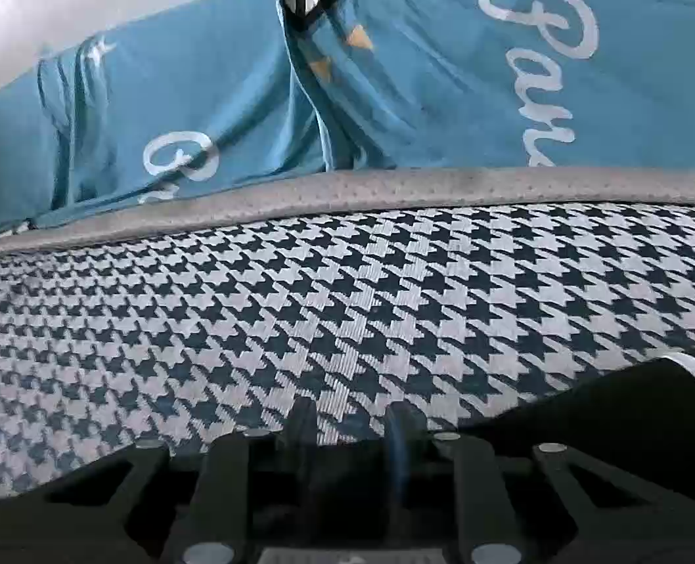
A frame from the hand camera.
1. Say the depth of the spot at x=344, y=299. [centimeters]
Estimated at 26.5 cm.
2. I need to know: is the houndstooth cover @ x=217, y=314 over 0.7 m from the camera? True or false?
False.
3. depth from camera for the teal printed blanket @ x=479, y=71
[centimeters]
I'd estimate 30.6 cm.
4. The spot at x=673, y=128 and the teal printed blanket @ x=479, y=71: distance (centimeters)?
Roughly 14.8 cm in a straight line.
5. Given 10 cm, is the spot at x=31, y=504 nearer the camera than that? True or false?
True.
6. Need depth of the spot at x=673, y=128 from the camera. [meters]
0.282 m or so.
